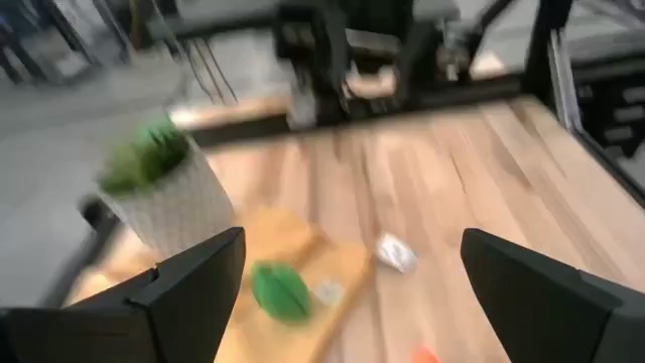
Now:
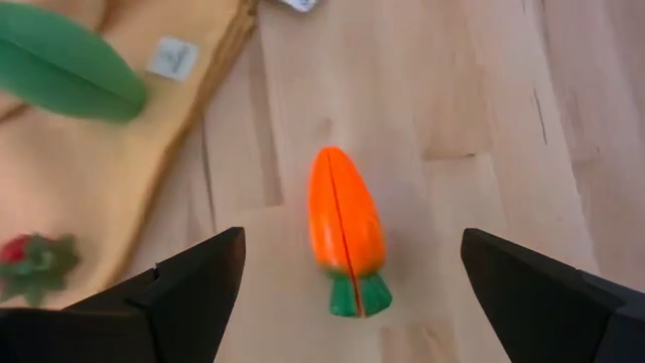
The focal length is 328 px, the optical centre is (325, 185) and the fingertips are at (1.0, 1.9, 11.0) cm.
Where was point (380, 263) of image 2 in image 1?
out of view
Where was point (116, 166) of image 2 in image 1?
[286, 354]
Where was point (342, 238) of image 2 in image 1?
out of view
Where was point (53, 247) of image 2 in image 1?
out of view
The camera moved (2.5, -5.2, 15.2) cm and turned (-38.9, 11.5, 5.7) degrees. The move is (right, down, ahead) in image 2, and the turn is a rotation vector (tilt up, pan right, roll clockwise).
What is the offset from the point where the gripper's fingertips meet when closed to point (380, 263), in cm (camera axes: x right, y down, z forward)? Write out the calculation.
Same point in image 1: out of view, so can't triangulate
Depth ≈ 17.0 cm
Right of the camera = (x − centre x) × depth / focal length = (380 − 325) × 17.0 / 328 = 2.9 cm
Down from the camera = (y − centre y) × depth / focal length = (263 − 185) × 17.0 / 328 = 4.0 cm
Offset = (right, down, depth) − fingertips = (2.9, 4.0, 17.0) − (1.0, 1.9, 11.0) = (1.9, 2.1, 6.0) cm
If I closed now, would that point be between the fingertips? no
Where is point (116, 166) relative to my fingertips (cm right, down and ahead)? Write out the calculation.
Same point in image 1: (286, 354)
Lens distortion: small
Without the rotation = (286, 354) rotated by (38.9, -11.5, -5.7) degrees = (227, 125)
Shift in x = 227 − 116 = 111 px
Pixels from centre = 227 − 325 = -98 px
Depth = (focal length × move right − pixels from centre × move ahead) / shift = (328 × 2.5 − (-98) × 15.2) / 111 = (820 − (-1489.6)) / 111 = 2309.6 / 111 = 20.8 cm
Right of the camera = (x − centre x) × depth / focal length = (116 − 325) × 20.8 / 328 = -13.3 cm
Down from the camera = (y − centre y) × depth / focal length = (166 − 185) × 20.8 / 328 = -1.2 cm
Offset = (right, down, depth) − fingertips = (-13.3, -1.2, 20.8) − (1.0, 1.9, 11.0) = (-14.3, -3.1, 9.8) cm
If I closed now, would that point be between the fingertips? no
